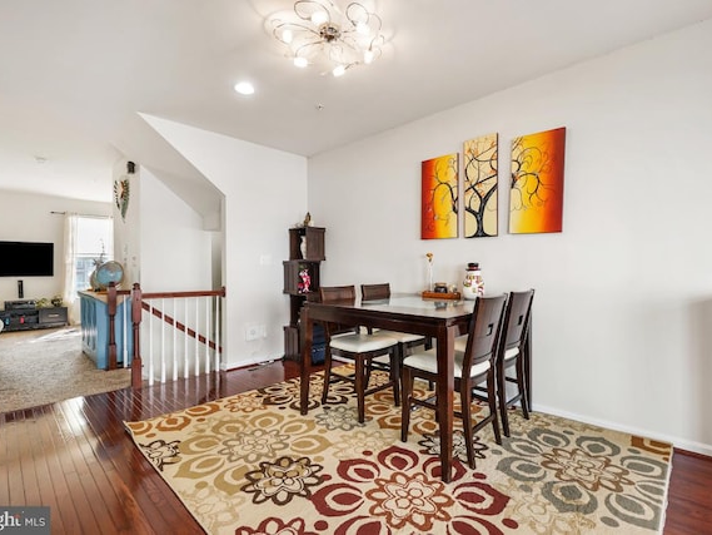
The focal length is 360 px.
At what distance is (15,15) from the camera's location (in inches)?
80.3

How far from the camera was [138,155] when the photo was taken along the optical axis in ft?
14.0

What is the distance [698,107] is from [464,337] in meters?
2.01

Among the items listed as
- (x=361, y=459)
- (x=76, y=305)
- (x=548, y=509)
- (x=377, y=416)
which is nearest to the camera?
(x=548, y=509)

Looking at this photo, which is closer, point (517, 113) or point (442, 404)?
point (442, 404)

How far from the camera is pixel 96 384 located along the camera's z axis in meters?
3.74

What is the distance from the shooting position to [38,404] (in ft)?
10.1

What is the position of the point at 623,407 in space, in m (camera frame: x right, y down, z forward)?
(1.78, 0.93, 2.33)

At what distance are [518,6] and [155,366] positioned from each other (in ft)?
17.3

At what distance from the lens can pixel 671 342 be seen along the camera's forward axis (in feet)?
7.09

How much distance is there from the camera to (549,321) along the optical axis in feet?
8.69

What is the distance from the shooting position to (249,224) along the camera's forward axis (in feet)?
13.7

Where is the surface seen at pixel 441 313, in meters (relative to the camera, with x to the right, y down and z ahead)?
(0.50, 0.27, 2.07)

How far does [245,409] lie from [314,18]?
8.89ft

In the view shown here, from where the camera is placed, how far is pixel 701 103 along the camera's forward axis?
206 centimetres

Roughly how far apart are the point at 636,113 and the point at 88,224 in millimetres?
9504

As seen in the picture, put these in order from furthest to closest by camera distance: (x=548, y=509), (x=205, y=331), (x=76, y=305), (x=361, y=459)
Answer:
(x=76, y=305), (x=205, y=331), (x=361, y=459), (x=548, y=509)

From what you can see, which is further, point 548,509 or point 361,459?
point 361,459

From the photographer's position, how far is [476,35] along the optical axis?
2.18 m

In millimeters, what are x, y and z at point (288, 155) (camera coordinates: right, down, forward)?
(-855, -1412, 4537)

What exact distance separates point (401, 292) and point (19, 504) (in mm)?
2907

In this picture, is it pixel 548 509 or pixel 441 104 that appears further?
pixel 441 104

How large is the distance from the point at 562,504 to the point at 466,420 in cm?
54
